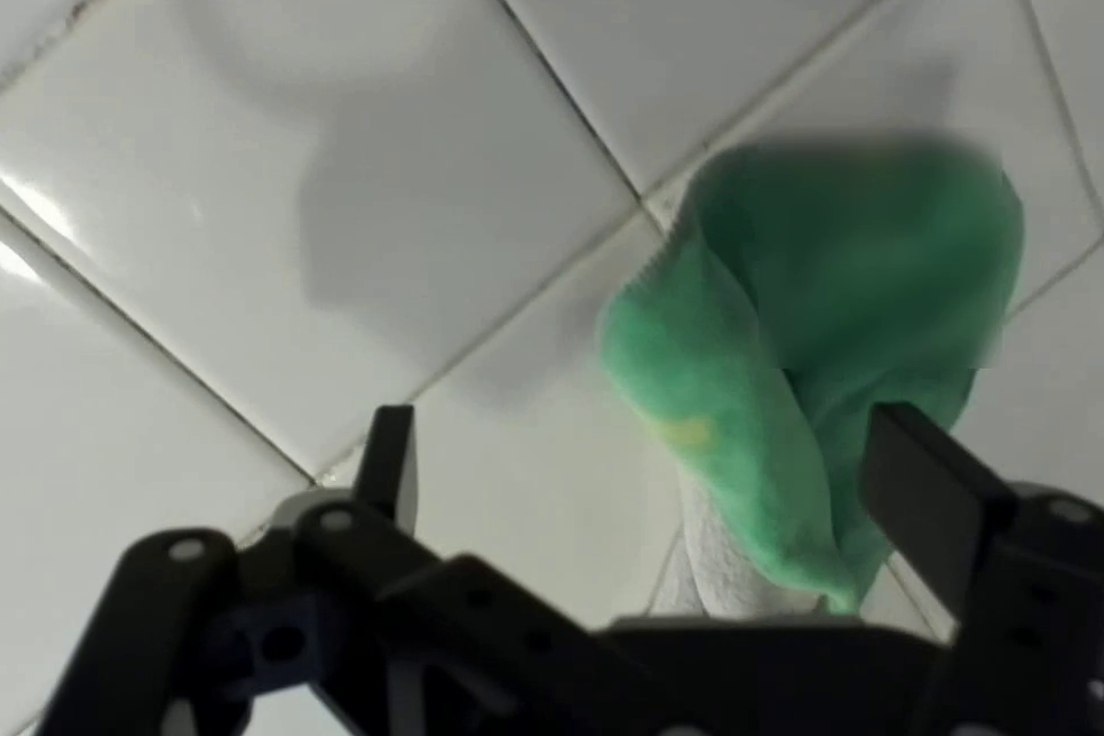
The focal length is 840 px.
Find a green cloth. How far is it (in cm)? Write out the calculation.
Location: (820, 338)
Opposite edges: (686, 548), (900, 134)
Span in the image = sqrt((900 - 686)**2 + (548 - 134)**2) = 466 px
True span ~ 13.4 cm
Depth = focal length * true span / span in the image = 840 * 13.4 / 466 = 24.2 cm
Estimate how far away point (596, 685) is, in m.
0.077
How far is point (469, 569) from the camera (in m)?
0.097
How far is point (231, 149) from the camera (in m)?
0.183
